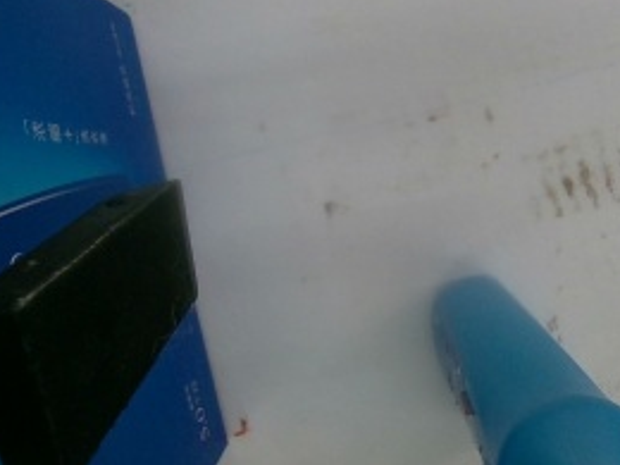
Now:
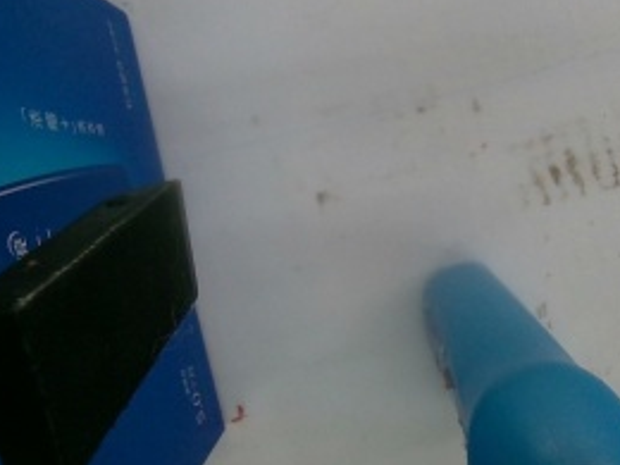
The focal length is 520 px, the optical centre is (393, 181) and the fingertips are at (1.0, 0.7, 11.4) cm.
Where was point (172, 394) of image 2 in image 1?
[176, 411]
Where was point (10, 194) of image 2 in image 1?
[13, 213]
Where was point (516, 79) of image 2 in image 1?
[529, 89]
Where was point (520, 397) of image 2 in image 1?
[552, 435]
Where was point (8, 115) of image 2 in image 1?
[9, 128]
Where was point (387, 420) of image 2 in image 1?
[395, 435]
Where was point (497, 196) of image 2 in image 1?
[509, 208]
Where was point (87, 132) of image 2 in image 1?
[90, 142]
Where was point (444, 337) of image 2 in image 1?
[460, 358]
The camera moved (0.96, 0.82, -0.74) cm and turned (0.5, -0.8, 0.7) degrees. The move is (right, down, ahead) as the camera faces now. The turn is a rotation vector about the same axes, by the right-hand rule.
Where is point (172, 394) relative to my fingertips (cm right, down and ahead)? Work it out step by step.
Same point in image 1: (176, 411)
Lens distortion: small
With the camera's turn undone = (176, 411) rotated by (-0.5, 0.8, -0.7) degrees = (186, 418)
Shift in y = 418 - 394 = 24 px
Pixels from centre = 418 - 181 = 237 px
Depth = (focal length × move down - pixels from centre × move ahead) / shift = (520 × 0.82 - 237 × (-0.74)) / 24 = (426.4 - (-175.38)) / 24 = 601.78 / 24 = 25.1 cm
Right of the camera = (x - centre x) × depth / focal length = (172 - 393) × 25.1 / 520 = -10.7 cm
Down from the camera = (y - centre y) × depth / focal length = (394 - 181) × 25.1 / 520 = 10.3 cm
From the fingertips = (right, down, depth) - fingertips = (-10.7, 10.3, 25.1) - (1.0, 0.7, 11.4) = (-11.7, 9.6, 13.7) cm
If I closed now, would that point be between the fingertips? no
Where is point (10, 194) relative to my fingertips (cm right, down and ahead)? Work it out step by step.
Same point in image 1: (13, 213)
Lens distortion: small
With the camera's turn undone = (13, 213) rotated by (-0.5, 0.8, -0.7) degrees = (24, 222)
Shift in y = 222 - 194 = 28 px
Pixels from centre = 222 - 181 = 41 px
Depth = (focal length × move down - pixels from centre × move ahead) / shift = (520 × 0.82 - 41 × (-0.74)) / 28 = (426.4 - (-30.34)) / 28 = 456.74 / 28 = 16.3 cm
Right of the camera ≈ -12.2 cm
Down from the camera ≈ 0.4 cm
From the fingertips = (right, down, depth) - fingertips = (-12.2, 0.4, 16.3) - (1.0, 0.7, 11.4) = (-13.2, -0.3, 4.9) cm
If I closed now, would that point be between the fingertips? no
